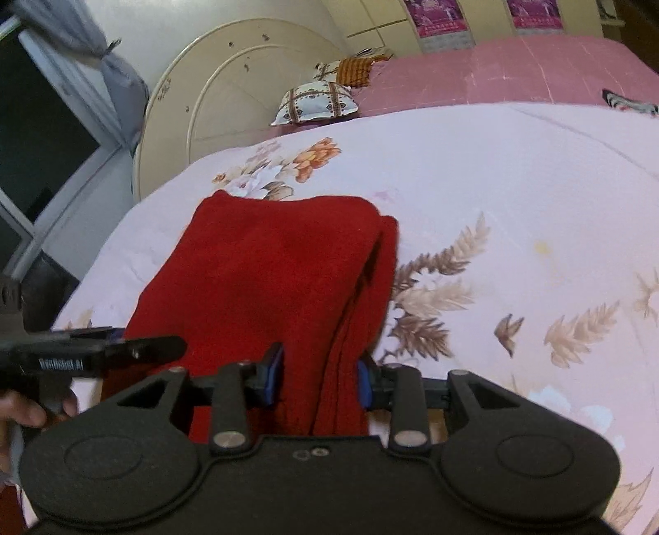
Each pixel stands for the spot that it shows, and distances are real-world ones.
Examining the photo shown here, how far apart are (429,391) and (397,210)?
0.601 feet

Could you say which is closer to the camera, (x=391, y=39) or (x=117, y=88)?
(x=117, y=88)

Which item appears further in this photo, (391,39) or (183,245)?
(391,39)

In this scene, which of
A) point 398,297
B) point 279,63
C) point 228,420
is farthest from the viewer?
point 279,63

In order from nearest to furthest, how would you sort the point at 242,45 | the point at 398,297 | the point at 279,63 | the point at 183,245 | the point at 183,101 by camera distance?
the point at 398,297 < the point at 183,245 < the point at 183,101 < the point at 242,45 < the point at 279,63

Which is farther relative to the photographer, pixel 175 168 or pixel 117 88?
pixel 175 168

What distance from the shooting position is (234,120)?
4.156 feet

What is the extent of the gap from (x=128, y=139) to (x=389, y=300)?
121.3 centimetres

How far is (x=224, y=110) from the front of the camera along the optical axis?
3.973ft

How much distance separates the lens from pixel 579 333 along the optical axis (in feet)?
0.386

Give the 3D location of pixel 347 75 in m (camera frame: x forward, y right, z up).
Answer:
(1.440, 0.140, 1.155)

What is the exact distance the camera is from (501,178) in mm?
207

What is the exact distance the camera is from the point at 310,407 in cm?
11.9

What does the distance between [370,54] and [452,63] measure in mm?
978

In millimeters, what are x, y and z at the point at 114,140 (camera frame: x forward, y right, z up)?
(961, -866, 584)

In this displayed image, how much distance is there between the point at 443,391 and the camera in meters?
0.087

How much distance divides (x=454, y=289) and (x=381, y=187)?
0.439 feet

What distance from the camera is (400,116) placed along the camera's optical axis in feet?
1.133

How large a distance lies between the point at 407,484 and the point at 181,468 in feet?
0.138

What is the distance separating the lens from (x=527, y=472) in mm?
41

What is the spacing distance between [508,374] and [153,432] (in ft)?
0.501

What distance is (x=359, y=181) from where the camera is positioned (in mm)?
293

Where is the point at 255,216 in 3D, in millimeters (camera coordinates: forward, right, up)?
(246, -55, 53)
